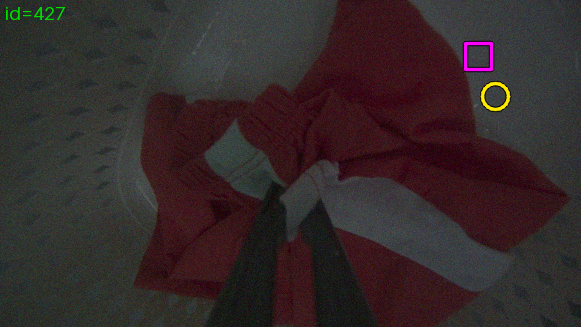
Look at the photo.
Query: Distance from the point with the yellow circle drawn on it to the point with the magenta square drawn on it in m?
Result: My estimate is 0.026 metres.
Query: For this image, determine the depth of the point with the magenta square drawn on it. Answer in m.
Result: It's 0.125 metres away.
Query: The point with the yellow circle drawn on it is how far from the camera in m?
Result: It's 0.128 metres away.
